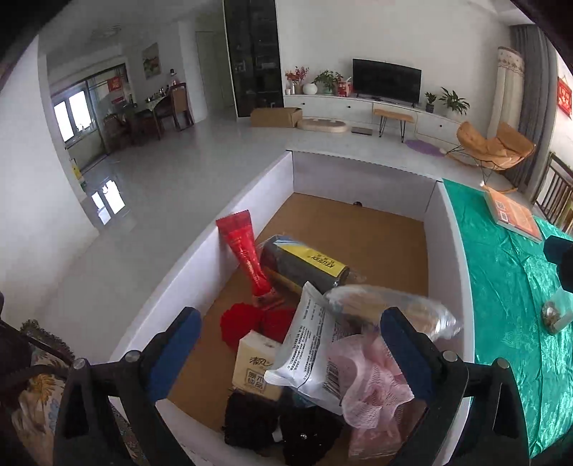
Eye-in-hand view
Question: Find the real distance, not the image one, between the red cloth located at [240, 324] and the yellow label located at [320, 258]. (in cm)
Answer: 12.2

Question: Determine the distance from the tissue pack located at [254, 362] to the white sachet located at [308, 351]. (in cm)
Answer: 6.6

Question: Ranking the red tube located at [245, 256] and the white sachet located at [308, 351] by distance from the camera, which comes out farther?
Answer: red tube

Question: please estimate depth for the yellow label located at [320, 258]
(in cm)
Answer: 26.4

